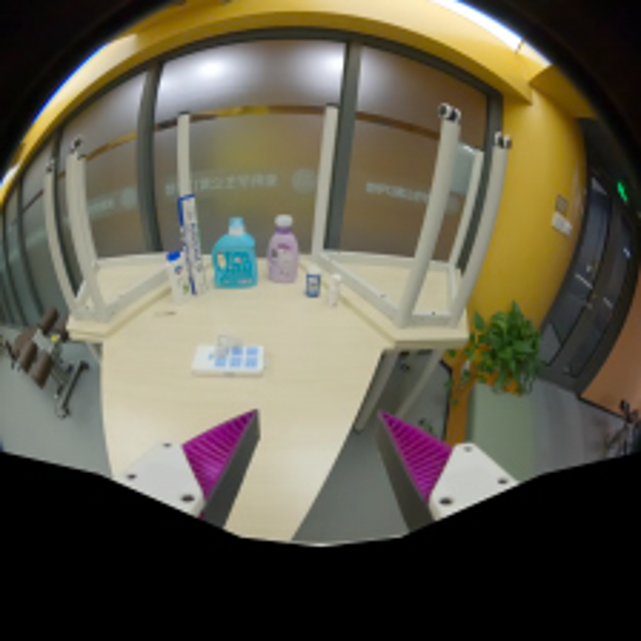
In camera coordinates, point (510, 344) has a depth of 102.1 cm.
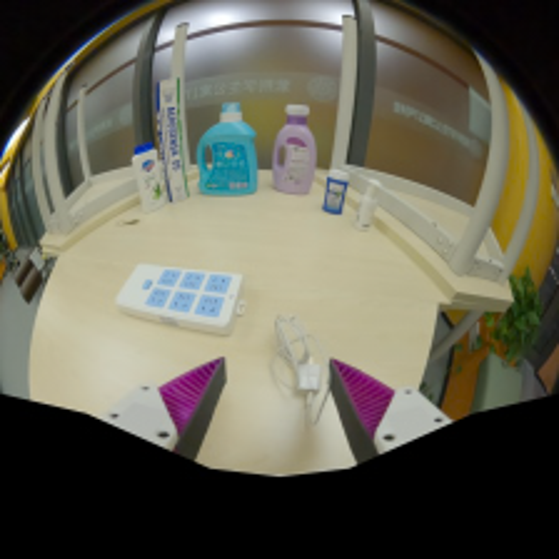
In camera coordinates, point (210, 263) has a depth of 38.5 cm.
